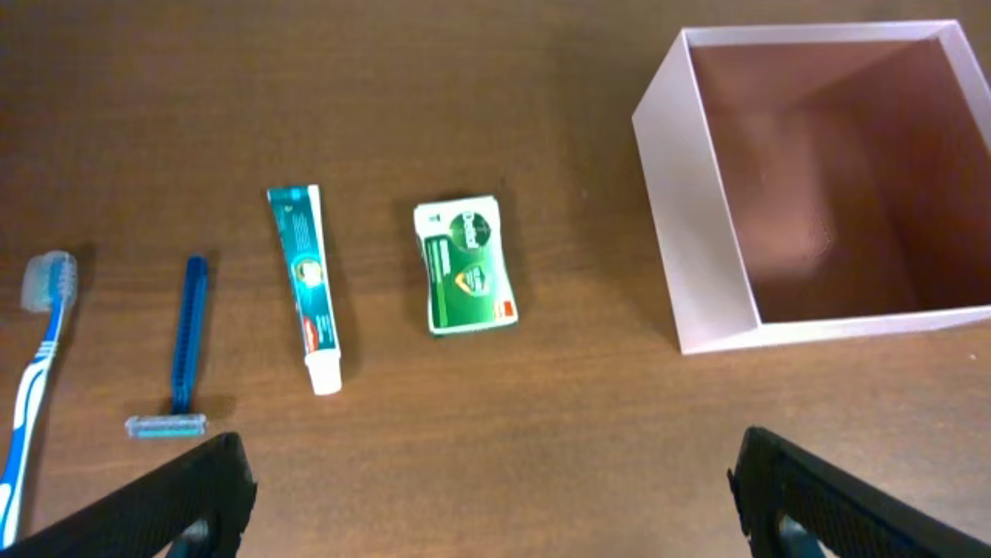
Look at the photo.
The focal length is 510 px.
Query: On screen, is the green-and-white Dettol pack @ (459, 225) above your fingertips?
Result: Yes
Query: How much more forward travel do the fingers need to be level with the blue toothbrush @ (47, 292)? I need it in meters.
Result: 0.205 m
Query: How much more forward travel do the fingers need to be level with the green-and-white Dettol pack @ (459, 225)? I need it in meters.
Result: 0.239 m
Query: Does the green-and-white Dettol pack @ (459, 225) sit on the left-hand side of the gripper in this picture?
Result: Yes
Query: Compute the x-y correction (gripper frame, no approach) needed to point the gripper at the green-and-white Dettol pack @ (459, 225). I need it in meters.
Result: 0.024 m to the left; 0.040 m down
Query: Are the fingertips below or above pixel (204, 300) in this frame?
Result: Below
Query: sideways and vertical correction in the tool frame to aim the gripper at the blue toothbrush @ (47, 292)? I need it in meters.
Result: 0.281 m to the left; 0.072 m down
